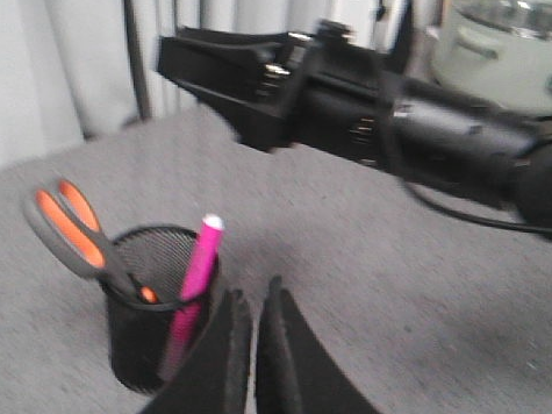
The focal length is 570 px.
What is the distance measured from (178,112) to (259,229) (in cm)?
26.8

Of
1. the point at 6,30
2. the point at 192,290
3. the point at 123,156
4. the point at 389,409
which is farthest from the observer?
the point at 123,156

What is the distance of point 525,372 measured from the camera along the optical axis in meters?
0.503

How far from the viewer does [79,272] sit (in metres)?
0.367

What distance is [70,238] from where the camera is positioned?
365 millimetres

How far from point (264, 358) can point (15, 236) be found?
20.62 inches

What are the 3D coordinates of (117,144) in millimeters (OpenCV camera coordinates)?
(-198, -78, 708)

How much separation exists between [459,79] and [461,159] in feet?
2.111

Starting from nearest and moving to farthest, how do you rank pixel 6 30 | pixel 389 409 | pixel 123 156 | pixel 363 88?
pixel 363 88 < pixel 389 409 < pixel 6 30 < pixel 123 156

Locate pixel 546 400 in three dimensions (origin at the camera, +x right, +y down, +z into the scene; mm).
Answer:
(217, 154, 483)

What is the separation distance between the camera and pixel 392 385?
477mm

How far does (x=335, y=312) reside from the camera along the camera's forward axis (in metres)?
0.532

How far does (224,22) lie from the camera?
0.796 metres

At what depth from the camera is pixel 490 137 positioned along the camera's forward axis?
11.06 inches

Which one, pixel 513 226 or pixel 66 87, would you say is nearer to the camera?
pixel 513 226

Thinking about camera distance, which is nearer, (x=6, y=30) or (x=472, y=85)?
(x=6, y=30)

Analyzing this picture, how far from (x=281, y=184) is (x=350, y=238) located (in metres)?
0.116

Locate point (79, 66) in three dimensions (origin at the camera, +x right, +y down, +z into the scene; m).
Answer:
(-0.242, -0.173, 0.693)

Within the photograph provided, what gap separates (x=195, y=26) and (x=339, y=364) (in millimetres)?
505

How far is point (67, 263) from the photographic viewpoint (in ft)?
1.183

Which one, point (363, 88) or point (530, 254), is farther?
point (530, 254)

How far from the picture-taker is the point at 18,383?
435 millimetres

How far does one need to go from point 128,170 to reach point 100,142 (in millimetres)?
70
